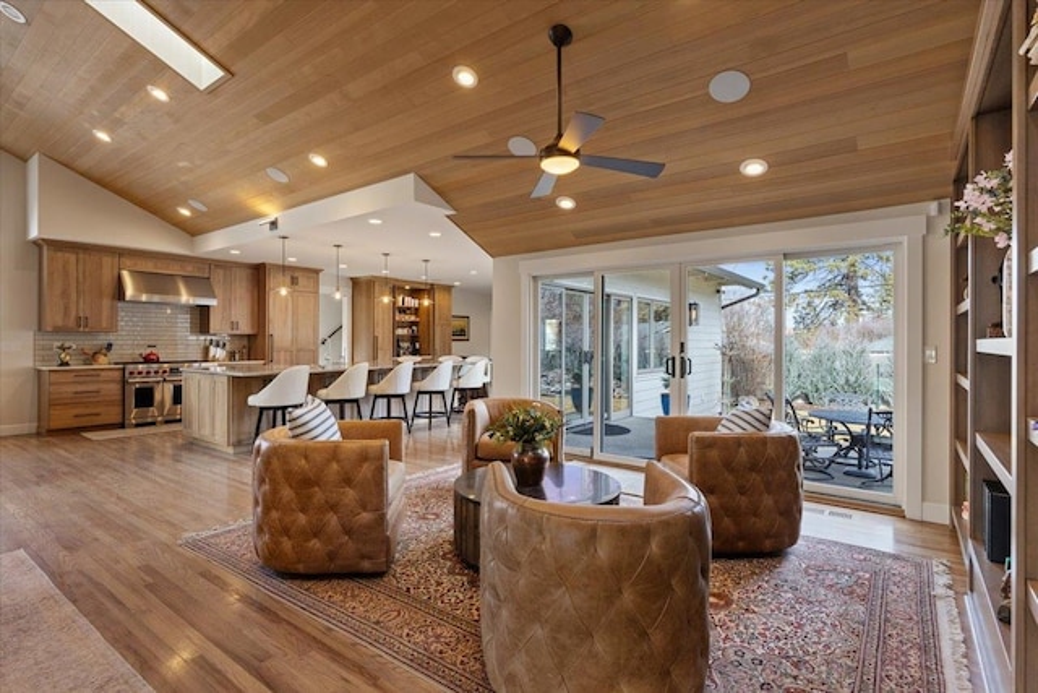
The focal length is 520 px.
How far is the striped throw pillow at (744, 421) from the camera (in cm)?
321.1
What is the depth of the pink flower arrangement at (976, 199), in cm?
185.1
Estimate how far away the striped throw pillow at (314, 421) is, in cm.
291.6
